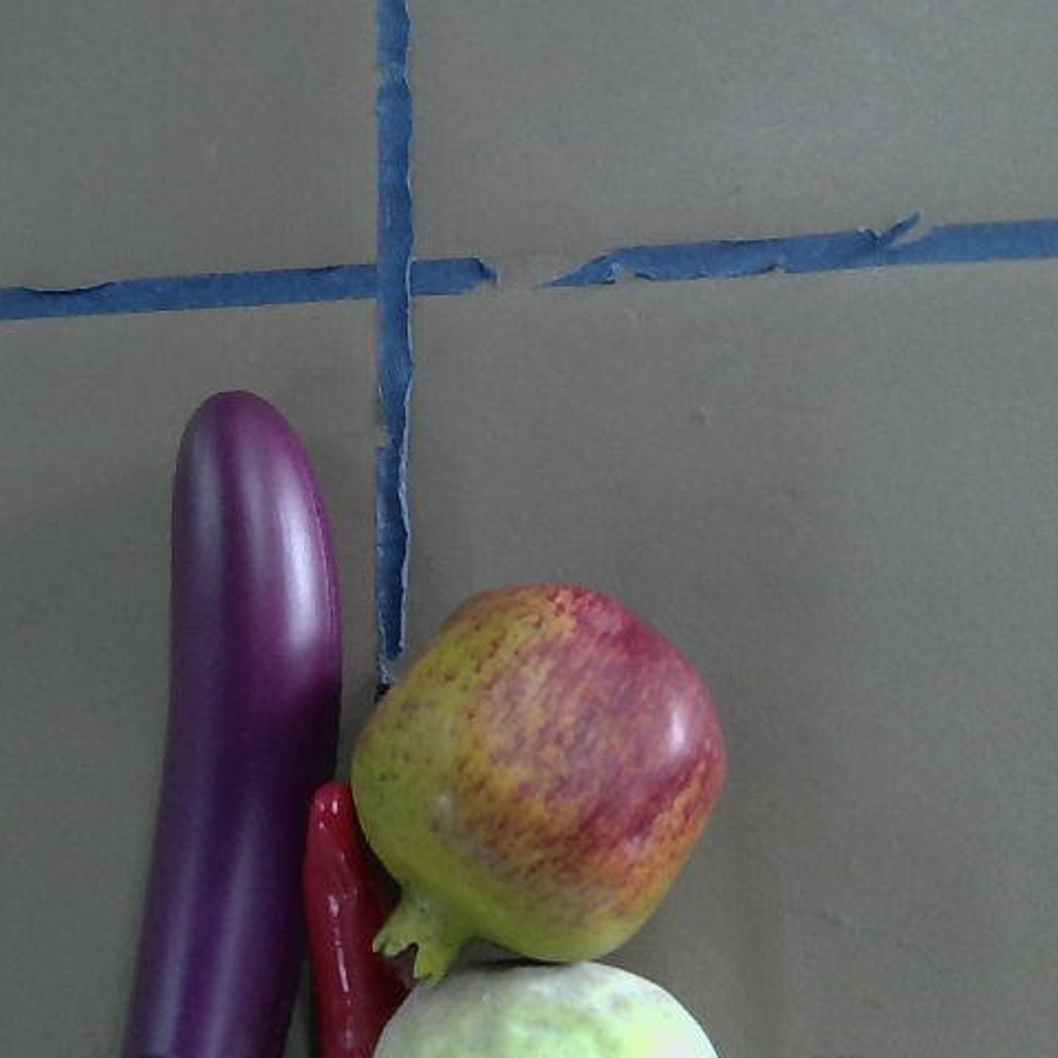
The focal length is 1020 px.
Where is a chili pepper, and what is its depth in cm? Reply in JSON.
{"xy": [362, 986], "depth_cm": 22.6}
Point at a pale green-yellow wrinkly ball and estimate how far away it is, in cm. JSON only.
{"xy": [499, 1008], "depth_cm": 20.0}
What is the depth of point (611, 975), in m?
0.209
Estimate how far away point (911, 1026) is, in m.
0.237
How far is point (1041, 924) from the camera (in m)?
0.235
